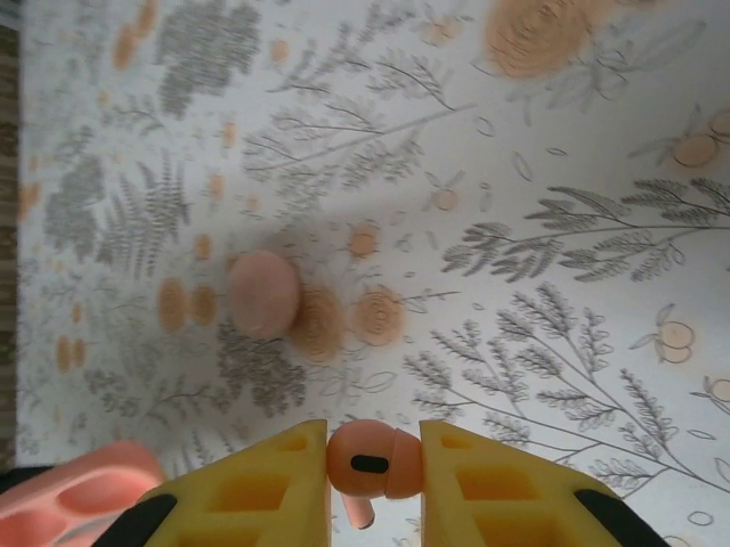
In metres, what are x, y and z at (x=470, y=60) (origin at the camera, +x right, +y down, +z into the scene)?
(0.044, -0.091, 0.190)

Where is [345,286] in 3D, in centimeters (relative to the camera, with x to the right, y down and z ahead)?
(-1.2, 0.7, 22.9)

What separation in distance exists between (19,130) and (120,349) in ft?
1.459

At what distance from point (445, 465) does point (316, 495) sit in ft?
0.069

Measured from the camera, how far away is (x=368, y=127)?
22.2 cm

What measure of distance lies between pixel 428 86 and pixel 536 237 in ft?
0.284

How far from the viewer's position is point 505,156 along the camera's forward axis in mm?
180

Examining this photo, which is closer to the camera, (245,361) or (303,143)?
(303,143)

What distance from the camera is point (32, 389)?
0.507 meters

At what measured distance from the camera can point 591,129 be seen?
6.34 inches

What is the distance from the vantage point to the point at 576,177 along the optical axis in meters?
0.164

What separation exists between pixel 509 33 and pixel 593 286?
108mm

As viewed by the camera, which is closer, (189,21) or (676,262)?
(676,262)

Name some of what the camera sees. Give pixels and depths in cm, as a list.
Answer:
- case [74,501]: 12.8 cm

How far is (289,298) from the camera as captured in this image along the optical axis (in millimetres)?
236

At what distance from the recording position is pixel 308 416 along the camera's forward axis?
0.797 feet

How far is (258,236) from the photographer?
271 millimetres

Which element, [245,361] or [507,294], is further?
[245,361]
